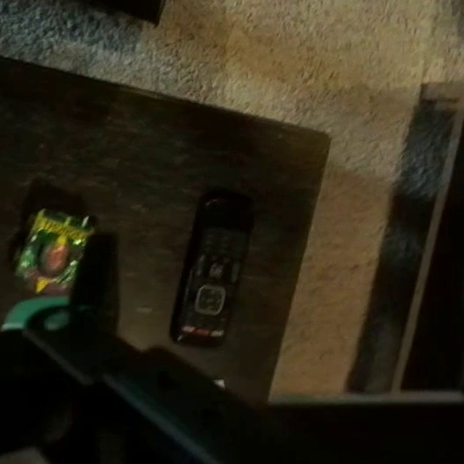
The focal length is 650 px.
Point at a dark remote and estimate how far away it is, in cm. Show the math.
Pixel: (222, 229)
Opposite edges: (195, 345), (231, 192)
Span in the image = sqrt((231 - 195)**2 + (345 - 192)**2) = 157 px
True span ~ 15.7 cm
Depth = focal length * true span / span in the image = 650 * 15.7 / 157 = 65.0 cm
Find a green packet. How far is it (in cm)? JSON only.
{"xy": [60, 231], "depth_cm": 61.5}
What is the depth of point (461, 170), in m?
0.933
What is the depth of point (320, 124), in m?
1.119
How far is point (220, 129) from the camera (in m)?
0.639
